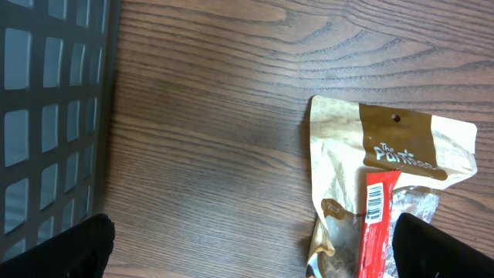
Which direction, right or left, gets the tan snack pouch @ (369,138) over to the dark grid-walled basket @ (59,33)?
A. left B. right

A

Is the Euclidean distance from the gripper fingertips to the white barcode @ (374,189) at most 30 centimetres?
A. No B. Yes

B

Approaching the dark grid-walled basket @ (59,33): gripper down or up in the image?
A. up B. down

A

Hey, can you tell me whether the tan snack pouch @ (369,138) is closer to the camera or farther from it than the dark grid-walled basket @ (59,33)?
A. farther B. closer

A

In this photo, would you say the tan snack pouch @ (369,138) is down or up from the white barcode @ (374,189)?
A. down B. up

B

